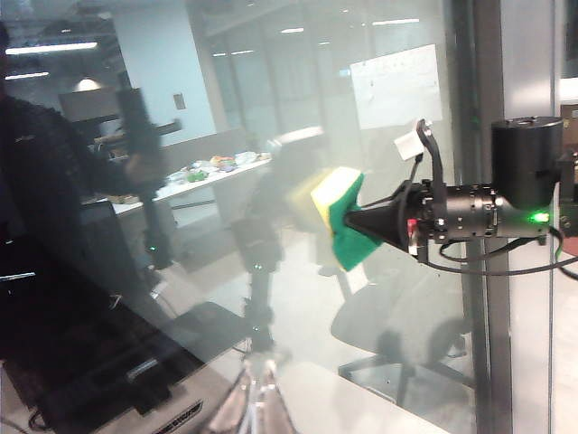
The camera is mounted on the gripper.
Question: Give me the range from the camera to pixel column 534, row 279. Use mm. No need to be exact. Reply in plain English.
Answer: Pixel column 534, row 279 sits about 834 mm away.

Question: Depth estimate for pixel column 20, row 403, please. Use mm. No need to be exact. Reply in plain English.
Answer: Estimated at 1093 mm.

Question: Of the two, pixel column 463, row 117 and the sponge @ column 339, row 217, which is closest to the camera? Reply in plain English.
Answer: I'd say the sponge @ column 339, row 217.

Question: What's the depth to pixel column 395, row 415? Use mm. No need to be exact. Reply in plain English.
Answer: Looks like 902 mm.

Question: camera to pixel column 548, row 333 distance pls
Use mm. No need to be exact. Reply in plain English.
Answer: 939 mm or so.

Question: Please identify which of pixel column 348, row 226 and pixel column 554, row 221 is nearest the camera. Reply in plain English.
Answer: Pixel column 554, row 221 is closer.

